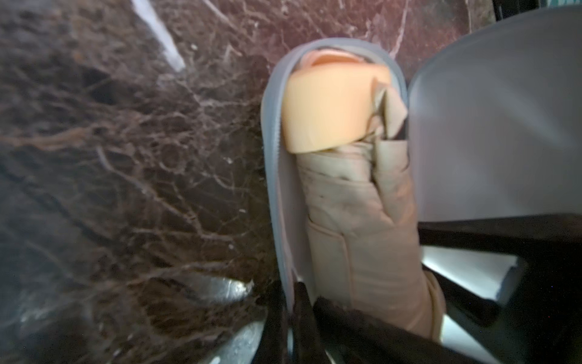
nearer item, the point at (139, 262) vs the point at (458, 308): point at (139, 262)
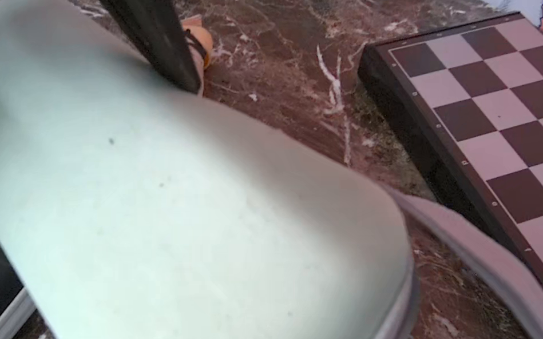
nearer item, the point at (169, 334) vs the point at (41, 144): point at (169, 334)
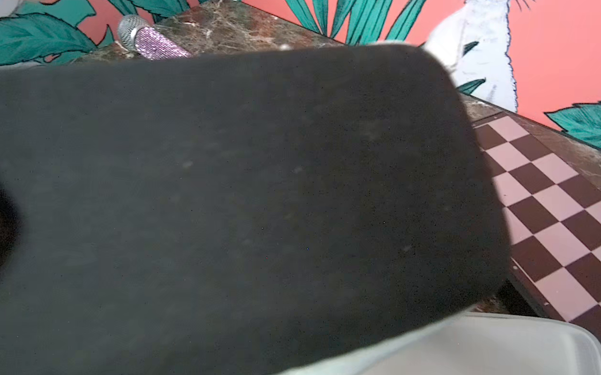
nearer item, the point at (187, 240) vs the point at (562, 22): point at (187, 240)
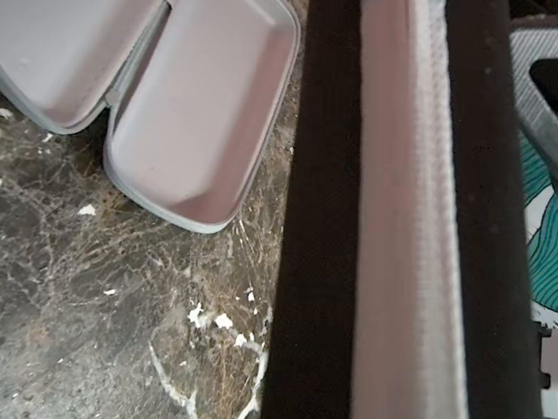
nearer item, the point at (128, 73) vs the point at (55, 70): point at (55, 70)
